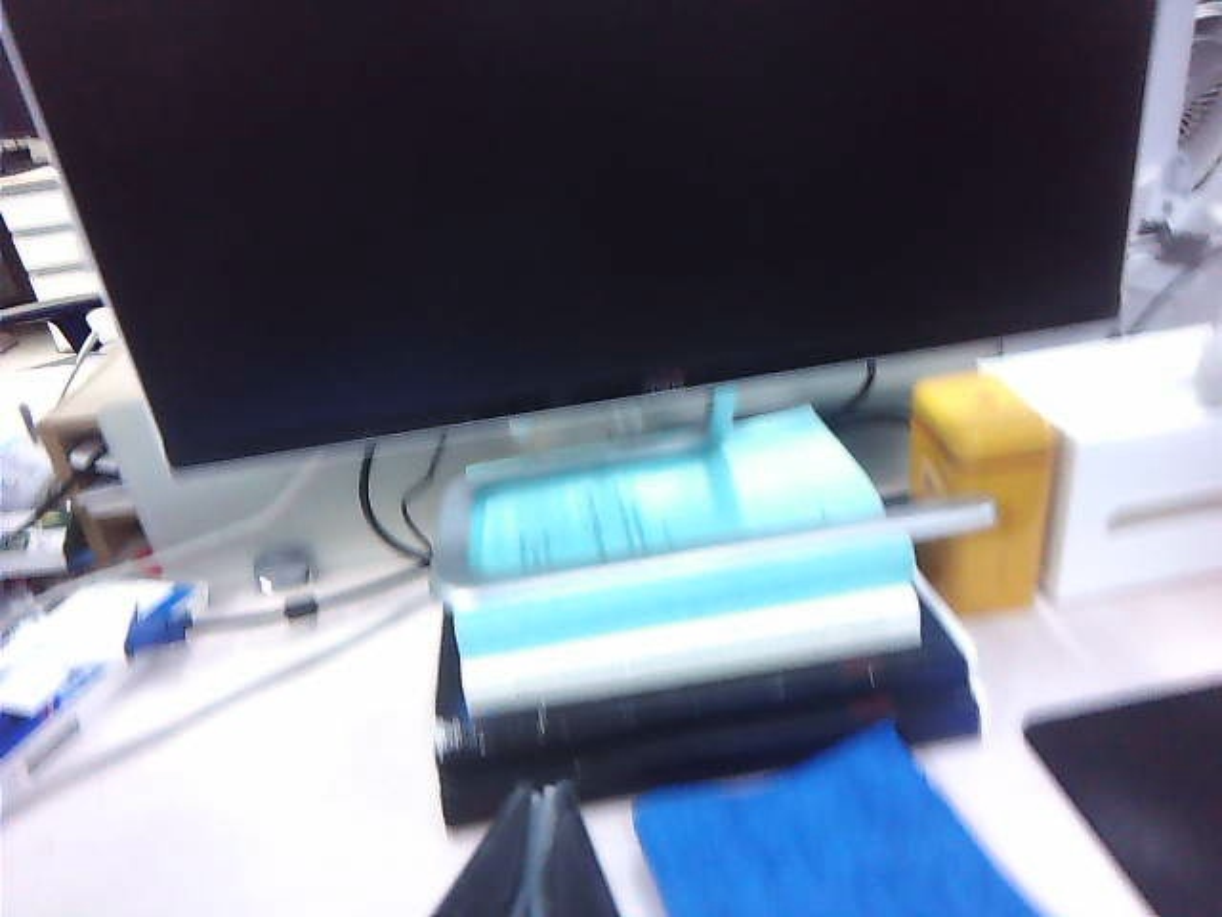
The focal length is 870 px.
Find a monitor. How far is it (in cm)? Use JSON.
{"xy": [573, 213], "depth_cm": 43.8}
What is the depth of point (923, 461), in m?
0.57
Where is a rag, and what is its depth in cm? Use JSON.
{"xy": [829, 837], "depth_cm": 42.3}
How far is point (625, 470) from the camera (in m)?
0.58
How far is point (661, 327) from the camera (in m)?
0.47
